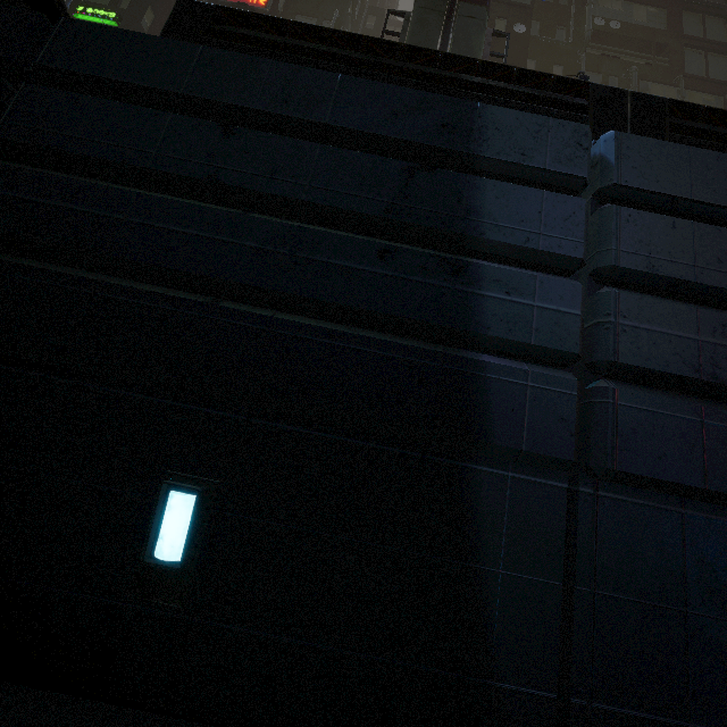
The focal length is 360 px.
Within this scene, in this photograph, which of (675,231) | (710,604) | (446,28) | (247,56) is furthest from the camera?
(446,28)

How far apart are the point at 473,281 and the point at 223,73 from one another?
3.37 metres

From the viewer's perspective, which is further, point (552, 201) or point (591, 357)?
point (552, 201)

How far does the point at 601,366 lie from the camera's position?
3.22 metres

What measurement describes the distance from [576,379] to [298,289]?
2519 mm

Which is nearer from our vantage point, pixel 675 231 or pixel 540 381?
pixel 540 381

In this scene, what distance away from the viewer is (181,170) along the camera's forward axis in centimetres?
344

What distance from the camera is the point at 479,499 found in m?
3.01

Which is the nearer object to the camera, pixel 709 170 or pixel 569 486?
pixel 569 486

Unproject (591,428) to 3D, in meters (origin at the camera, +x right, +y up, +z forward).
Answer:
(1.93, -0.55, 3.08)

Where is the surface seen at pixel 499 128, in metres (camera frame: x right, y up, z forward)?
(1.41, 2.43, 3.77)

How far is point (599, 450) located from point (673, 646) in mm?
1547

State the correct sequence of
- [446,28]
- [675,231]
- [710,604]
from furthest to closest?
[446,28], [675,231], [710,604]

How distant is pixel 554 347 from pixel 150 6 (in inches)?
1031

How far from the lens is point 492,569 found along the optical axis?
2879 millimetres

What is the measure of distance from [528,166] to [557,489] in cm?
311

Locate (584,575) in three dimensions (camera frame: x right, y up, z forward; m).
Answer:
(1.76, -1.69, 2.90)

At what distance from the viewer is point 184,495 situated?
2742 mm

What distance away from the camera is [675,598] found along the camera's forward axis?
289 cm

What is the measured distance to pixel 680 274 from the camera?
3.42m

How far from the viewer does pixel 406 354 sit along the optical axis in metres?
3.08

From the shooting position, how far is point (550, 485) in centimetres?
307

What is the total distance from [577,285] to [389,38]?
39.7m
